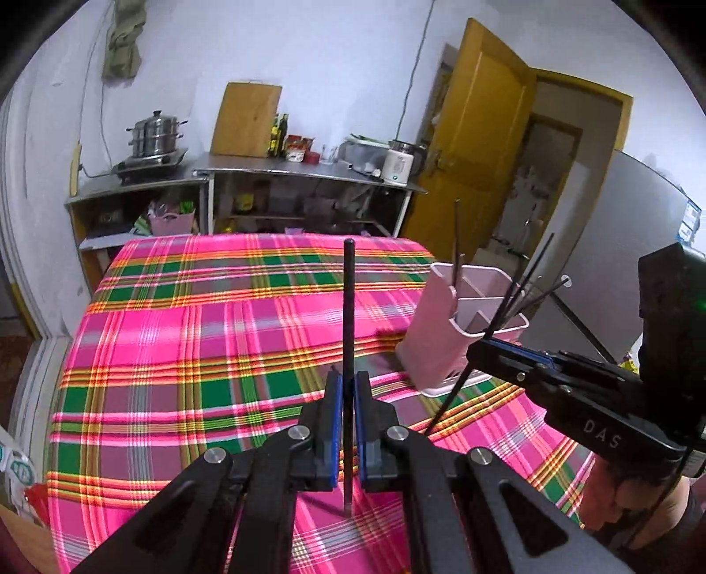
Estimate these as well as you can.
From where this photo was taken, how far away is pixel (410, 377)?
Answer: approximately 0.350 meters
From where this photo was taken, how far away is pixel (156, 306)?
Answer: approximately 0.331 meters
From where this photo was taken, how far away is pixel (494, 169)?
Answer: approximately 1.567 meters
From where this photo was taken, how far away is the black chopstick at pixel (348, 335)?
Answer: approximately 0.116 meters
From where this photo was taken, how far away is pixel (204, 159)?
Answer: approximately 1.070 meters
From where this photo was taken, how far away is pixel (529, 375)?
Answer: approximately 0.117 meters
